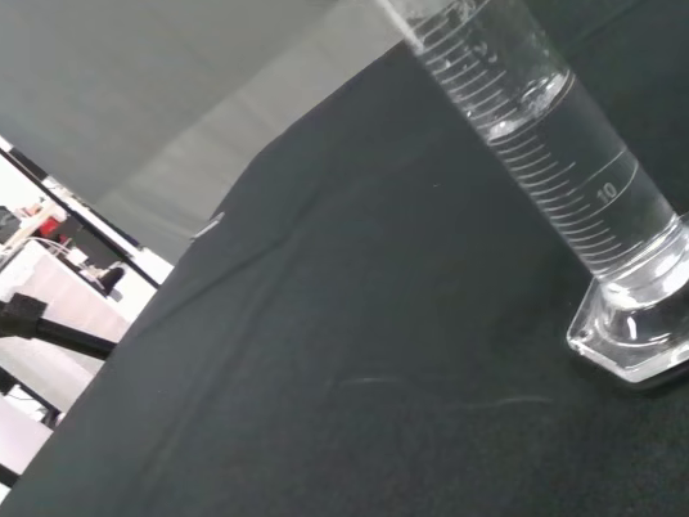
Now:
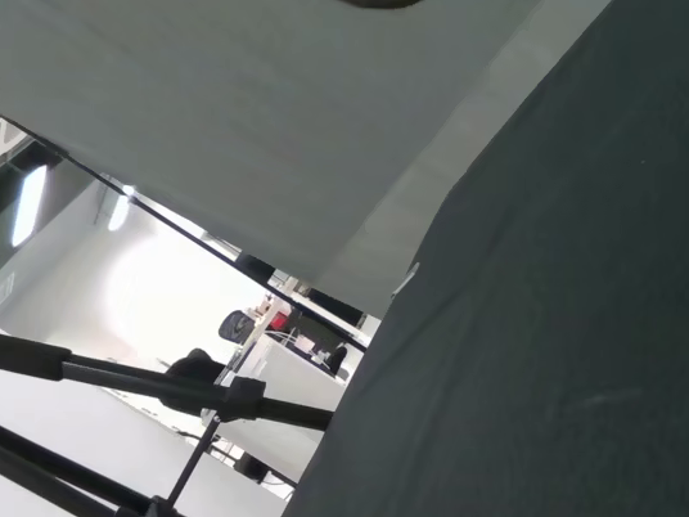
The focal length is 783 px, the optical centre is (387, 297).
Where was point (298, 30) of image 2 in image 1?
out of view
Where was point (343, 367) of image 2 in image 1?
[118, 289]
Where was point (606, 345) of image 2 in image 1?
[379, 336]
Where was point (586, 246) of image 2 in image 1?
[379, 245]
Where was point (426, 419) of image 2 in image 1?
[214, 369]
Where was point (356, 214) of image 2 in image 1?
[160, 139]
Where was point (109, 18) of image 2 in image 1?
out of view
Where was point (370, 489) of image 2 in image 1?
[151, 425]
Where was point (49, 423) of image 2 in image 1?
out of view
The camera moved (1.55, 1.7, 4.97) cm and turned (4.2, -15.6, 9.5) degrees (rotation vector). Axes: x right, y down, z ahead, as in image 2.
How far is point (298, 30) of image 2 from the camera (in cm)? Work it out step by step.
Same point in image 1: out of view, so can't triangulate
Depth ≈ 128.8 cm
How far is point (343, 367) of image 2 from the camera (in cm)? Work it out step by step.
Same point in image 1: (118, 289)
Lens distortion: small
Corrected for the turn = (118, 289) rotated by (-4.2, 15.6, -9.5) degrees = (347, 371)
Parallax in x = 347 - 343 = 4 px, too small to triangulate
Depth ≈ 324.6 cm
